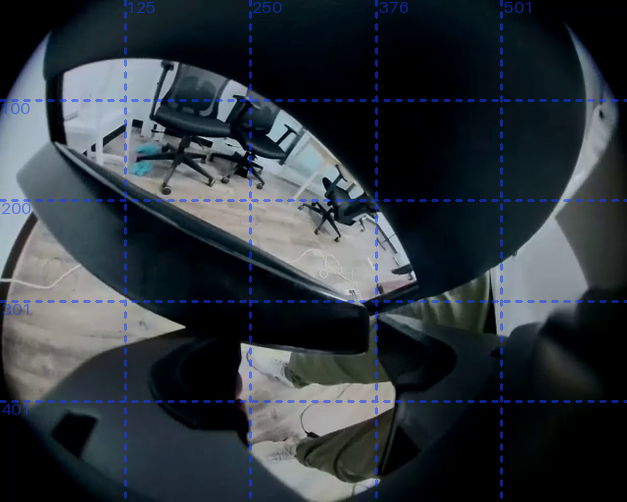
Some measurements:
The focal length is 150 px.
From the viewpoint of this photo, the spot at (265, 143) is 124 centimeters away.
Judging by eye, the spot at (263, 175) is 178 centimeters from the camera.
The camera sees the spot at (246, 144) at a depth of 102 centimeters.
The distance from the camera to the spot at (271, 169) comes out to 199 centimeters.
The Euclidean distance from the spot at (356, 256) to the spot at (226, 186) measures 188 centimeters.
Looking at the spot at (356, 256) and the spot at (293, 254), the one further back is the spot at (356, 256).
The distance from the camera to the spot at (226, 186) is 121 centimeters.
